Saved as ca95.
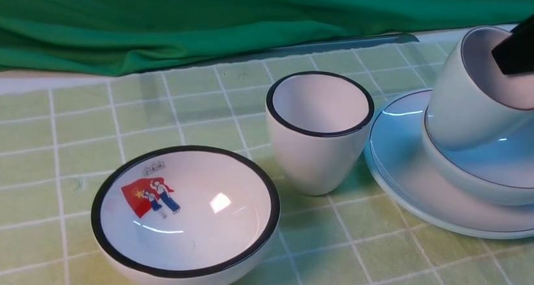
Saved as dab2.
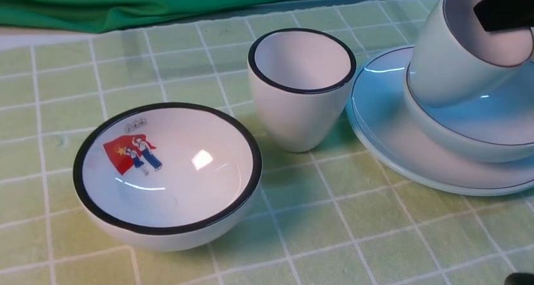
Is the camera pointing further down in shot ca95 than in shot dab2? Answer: No
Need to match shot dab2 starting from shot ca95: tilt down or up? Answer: Down
